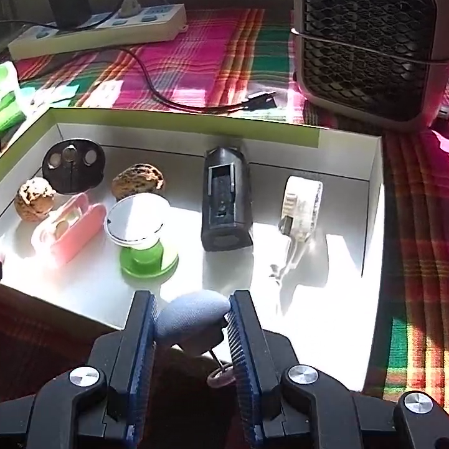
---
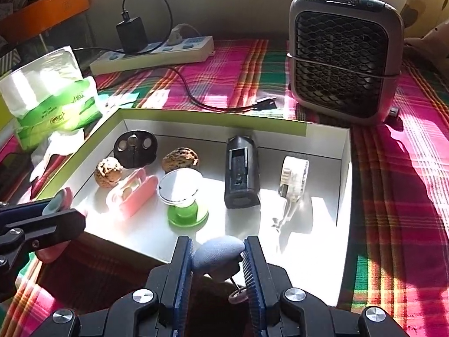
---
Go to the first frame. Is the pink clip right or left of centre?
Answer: left
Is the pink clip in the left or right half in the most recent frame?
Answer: left
